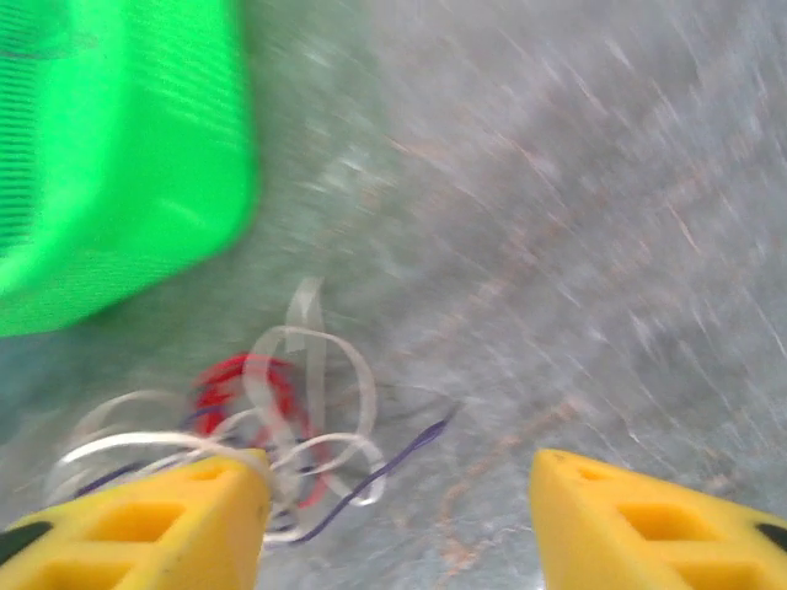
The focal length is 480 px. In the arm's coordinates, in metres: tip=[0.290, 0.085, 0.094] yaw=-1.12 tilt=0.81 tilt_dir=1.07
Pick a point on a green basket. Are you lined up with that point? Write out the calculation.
Green basket: pixel (129, 183)
Where the gripper would land if lowered vertically: (525, 430)
Offset right in the picture ≈ -0.109 m
Offset up in the picture ≈ 0.084 m
Picture right, in the arm's axes = (cos(yaw), sin(yaw)) = (cos(-1.12), sin(-1.12)) = (0.436, -0.900)
Picture up, in the arm's axes = (-sin(yaw), cos(yaw)) = (0.900, 0.436)
Move = offset right × picture right + offset up × picture up = -0.109 × (0.436, -0.900) + 0.084 × (0.900, 0.436) = (0.028, 0.135) m
Target = tip + move = (0.290, 0.085) + (0.028, 0.135) = (0.318, 0.220) m
Distance to move = √(0.028² + 0.135²) = 0.138 m
Lined up (within 0.02 m)? 0.138 ≥ 0.02, so no
